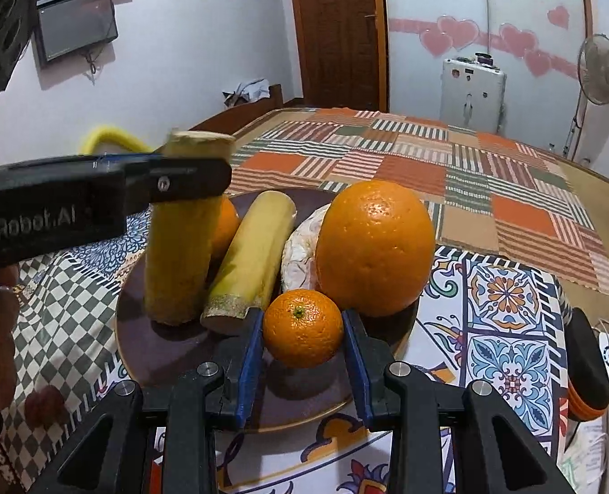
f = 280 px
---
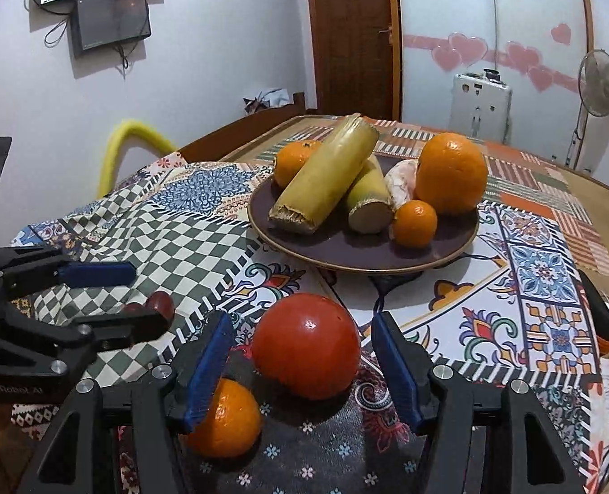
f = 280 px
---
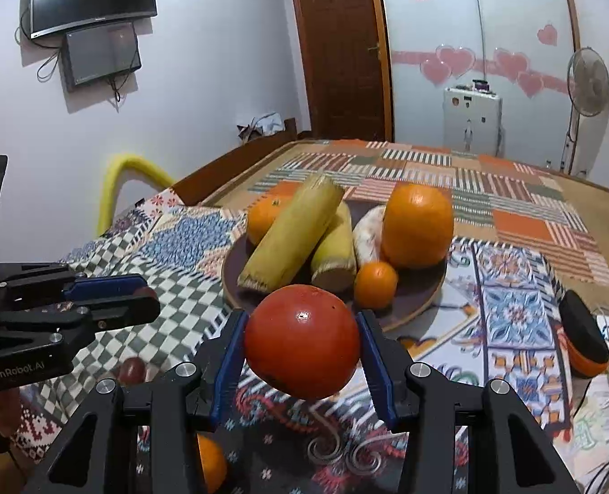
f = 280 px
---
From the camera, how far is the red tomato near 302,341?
about 91 millimetres
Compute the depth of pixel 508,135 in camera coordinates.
about 1473 millimetres
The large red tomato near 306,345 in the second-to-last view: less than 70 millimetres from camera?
no
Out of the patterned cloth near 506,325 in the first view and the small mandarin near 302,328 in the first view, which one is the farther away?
the patterned cloth
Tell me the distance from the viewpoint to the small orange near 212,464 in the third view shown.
about 100 millimetres
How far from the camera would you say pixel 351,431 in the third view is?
about 131 millimetres
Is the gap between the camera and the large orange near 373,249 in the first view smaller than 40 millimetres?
no
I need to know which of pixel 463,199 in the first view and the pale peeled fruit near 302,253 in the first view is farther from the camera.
pixel 463,199 in the first view
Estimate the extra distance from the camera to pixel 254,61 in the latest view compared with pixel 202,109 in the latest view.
about 333 millimetres
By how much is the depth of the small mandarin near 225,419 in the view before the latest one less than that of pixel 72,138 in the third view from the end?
748 millimetres
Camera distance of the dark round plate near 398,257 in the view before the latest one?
about 178 millimetres
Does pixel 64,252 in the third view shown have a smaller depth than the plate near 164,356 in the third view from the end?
no
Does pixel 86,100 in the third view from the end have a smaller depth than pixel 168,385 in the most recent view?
no
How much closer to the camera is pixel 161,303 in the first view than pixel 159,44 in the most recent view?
953 millimetres
